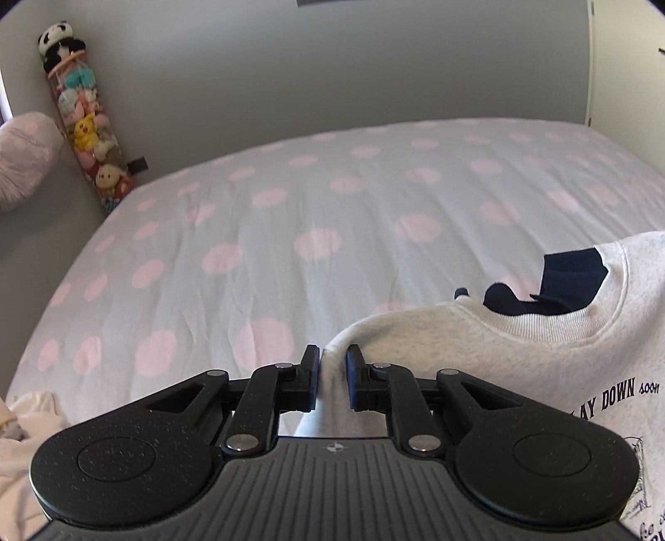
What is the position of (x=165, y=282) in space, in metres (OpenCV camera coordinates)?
(-0.257, 0.007, 0.419)

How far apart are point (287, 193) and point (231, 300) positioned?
0.260 metres

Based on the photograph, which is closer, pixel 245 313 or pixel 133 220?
pixel 245 313

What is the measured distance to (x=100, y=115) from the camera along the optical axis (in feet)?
3.770

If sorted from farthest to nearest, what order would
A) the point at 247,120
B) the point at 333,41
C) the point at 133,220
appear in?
the point at 247,120, the point at 333,41, the point at 133,220

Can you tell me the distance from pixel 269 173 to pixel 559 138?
0.793 m

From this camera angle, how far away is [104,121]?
1.190 meters

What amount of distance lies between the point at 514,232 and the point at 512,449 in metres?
0.406

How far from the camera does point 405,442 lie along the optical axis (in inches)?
2.36

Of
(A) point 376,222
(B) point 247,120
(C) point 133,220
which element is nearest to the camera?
(A) point 376,222

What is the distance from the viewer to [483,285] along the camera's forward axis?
326mm

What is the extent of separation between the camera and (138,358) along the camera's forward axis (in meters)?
0.322

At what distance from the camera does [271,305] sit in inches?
13.93

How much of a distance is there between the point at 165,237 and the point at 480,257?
0.533 meters

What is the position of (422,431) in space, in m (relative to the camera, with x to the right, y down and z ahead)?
(0.020, 0.036, 0.064)

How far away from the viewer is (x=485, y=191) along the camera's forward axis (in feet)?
1.530

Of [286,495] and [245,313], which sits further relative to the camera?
[245,313]

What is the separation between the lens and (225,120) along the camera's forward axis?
140.0 centimetres

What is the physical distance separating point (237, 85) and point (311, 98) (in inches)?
15.07

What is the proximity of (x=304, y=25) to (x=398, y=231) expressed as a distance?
4.458ft

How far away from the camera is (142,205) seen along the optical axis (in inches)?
26.91

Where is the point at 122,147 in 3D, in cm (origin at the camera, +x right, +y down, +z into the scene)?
(-125.6, -76.9, 139.2)

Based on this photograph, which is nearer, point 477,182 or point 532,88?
point 477,182
